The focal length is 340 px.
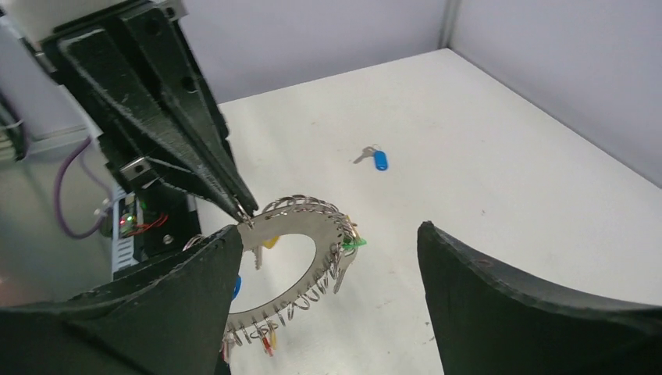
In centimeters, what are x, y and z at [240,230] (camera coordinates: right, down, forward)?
(-5.0, 2.2, 18.5)

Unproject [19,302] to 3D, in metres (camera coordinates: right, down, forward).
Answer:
(-0.414, 0.149, 0.443)

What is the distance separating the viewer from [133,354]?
6.8cm

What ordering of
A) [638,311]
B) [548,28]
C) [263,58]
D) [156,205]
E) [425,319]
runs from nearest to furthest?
[638,311], [425,319], [156,205], [548,28], [263,58]

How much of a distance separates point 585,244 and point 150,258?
60.7cm

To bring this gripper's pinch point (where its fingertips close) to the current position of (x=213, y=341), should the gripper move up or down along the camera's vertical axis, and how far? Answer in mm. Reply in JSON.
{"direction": "down", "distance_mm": 33}

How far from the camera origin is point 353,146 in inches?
24.64

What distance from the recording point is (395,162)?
0.593m

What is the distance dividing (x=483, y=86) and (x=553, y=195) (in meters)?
0.324

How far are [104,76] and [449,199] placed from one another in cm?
47.6

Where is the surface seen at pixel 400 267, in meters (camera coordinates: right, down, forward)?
(0.094, 0.104, 0.455)

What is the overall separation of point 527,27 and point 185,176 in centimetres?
74.0

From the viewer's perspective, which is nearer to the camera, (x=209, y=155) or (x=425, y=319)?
(x=209, y=155)

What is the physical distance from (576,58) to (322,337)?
0.633m

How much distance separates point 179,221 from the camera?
0.517 m

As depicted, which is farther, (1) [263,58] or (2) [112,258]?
(1) [263,58]

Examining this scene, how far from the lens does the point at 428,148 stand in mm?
614

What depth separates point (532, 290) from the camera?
76mm

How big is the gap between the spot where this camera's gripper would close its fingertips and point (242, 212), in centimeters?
6.2

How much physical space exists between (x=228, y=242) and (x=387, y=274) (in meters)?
0.352

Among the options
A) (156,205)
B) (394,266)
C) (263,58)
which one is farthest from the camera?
(263,58)

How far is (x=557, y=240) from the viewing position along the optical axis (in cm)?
46.8

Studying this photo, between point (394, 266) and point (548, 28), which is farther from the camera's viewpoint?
point (548, 28)

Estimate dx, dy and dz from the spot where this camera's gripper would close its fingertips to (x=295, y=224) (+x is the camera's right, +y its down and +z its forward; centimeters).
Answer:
(-2.0, 0.2, 5.0)

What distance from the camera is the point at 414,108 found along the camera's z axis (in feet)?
2.289

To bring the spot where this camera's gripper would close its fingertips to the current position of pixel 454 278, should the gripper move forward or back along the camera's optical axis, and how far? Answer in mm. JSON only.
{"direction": "back", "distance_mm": 45}

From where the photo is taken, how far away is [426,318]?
16.04 inches
